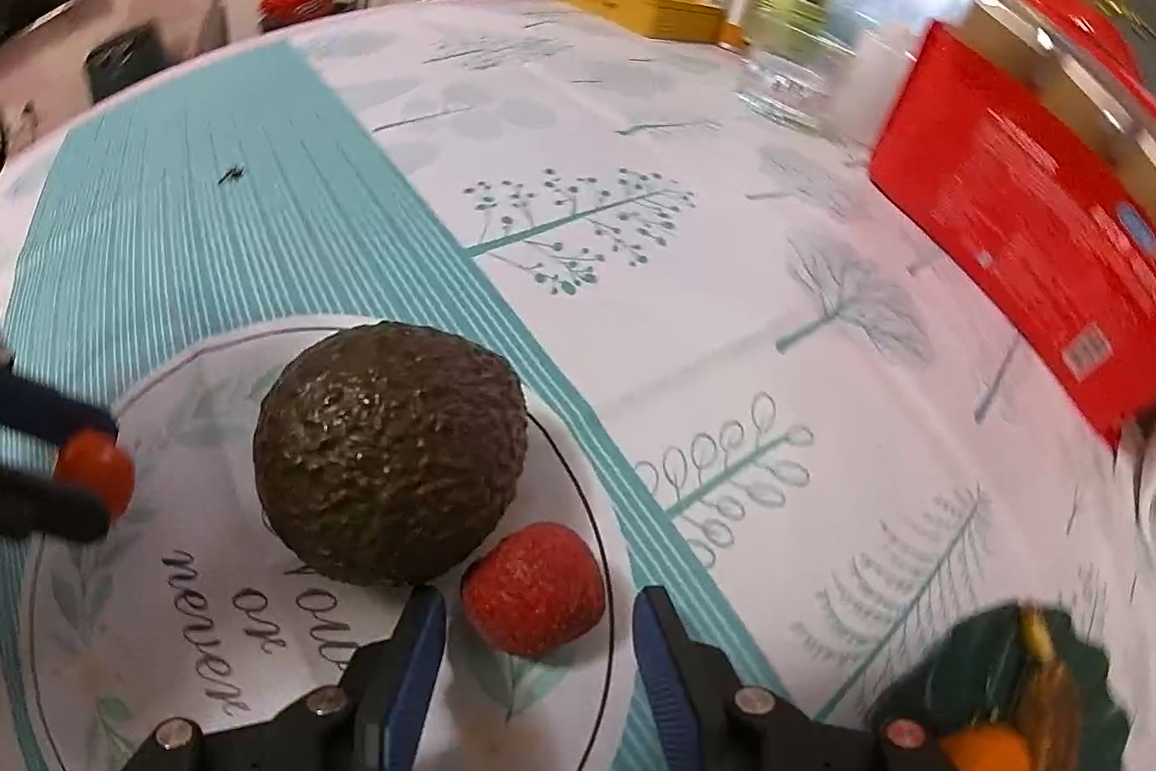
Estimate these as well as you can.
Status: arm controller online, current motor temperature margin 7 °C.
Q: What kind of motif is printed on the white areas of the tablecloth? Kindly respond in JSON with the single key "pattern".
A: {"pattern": "trees and plants"}
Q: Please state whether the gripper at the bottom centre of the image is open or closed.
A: The gripper is open.
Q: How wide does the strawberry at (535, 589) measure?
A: The real-world width of the strawberry at (535, 589) is close to 3.2 centimetres.
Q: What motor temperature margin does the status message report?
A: The reported motor temperature margin is 7 °C.
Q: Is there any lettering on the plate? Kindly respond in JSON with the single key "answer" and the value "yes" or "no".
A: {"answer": "yes"}
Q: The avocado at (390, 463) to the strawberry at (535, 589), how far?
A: The 3D distance between the avocado at (390, 463) and the strawberry at (535, 589) comes to 4.1 centimetres.
